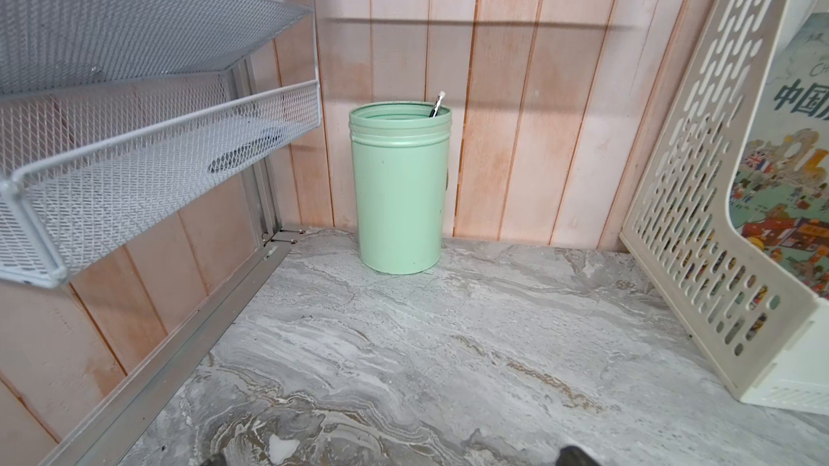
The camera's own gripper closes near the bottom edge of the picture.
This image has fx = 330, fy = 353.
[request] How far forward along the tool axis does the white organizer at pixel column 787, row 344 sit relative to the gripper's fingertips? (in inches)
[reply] That'd be 4.4 inches.
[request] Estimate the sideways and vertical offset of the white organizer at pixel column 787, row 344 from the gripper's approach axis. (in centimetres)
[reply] Shift 25.8 centimetres right and 4.8 centimetres down.
